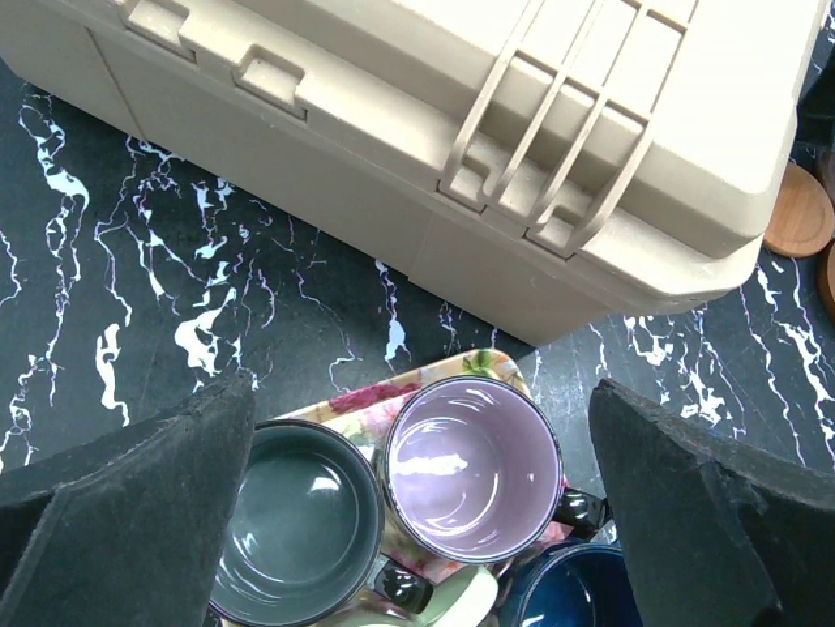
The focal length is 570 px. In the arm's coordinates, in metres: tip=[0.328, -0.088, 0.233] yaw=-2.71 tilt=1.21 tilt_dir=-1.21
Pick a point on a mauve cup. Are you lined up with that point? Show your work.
Mauve cup: at (472, 460)
Spot straight below the gripper: (360, 455)
Error right in the picture ≈ 0.056 m
Error up in the picture ≈ -0.006 m
Picture right, in the arm's axes = (cos(yaw), sin(yaw)) = (cos(-2.71), sin(-2.71)) = (-0.908, -0.418)
Picture up, in the arm's axes = (-sin(yaw), cos(yaw)) = (0.418, -0.908)
Move = error right * picture right + error up * picture up = 0.056 * (-0.908, -0.418) + (-0.006) * (0.418, -0.908) = (-0.053, -0.018) m
Goal = tip + move = (0.328, -0.088) + (-0.053, -0.018) = (0.275, -0.106) m
Distance to move = sqrt((-0.053)^2 + (-0.018)^2) = 0.056 m
Lined up (within 0.02 m)? 0.056 >= 0.02, so no
